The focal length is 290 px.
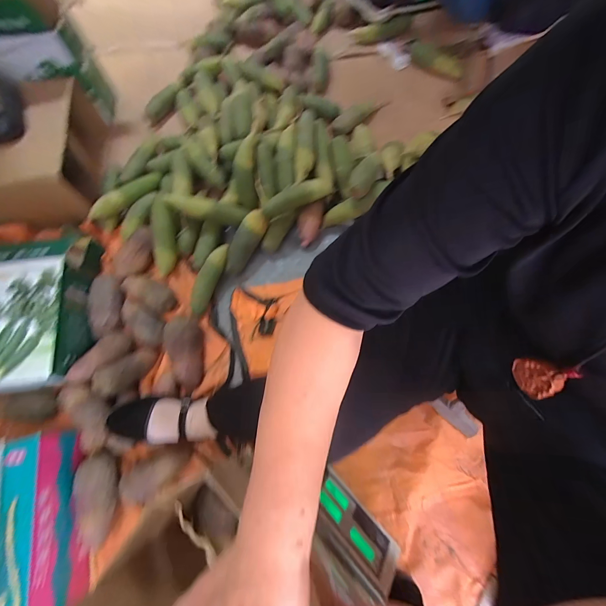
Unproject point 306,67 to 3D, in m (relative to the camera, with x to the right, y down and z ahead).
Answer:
(0.012, -0.849, 1.052)

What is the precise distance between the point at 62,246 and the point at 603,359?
1043 mm

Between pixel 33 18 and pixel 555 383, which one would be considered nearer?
pixel 555 383

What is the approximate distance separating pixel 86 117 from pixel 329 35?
90.7 cm

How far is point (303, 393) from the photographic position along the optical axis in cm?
21.4

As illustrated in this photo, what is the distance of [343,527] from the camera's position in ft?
1.81

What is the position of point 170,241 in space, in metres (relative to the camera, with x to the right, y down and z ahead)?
(-0.325, -0.152, 0.717)

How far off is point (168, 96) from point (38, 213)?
547mm

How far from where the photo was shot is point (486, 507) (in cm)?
61.5

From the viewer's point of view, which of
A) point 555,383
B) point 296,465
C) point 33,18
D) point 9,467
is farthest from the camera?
point 33,18

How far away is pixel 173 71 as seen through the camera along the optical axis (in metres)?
1.22

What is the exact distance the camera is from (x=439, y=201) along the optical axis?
0.18m

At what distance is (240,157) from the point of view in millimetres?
758

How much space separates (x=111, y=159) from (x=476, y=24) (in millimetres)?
1199

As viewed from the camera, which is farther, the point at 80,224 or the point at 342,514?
the point at 80,224

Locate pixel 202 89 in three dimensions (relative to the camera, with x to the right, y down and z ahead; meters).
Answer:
(-0.314, -0.665, 0.909)

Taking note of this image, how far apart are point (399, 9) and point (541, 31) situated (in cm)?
57.0

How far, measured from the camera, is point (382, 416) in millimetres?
351

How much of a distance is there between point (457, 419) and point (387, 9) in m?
1.44

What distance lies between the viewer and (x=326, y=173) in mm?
793

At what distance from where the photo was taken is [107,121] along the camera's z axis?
97.8cm

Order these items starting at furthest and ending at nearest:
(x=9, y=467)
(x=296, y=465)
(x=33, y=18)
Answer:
(x=33, y=18) > (x=9, y=467) > (x=296, y=465)
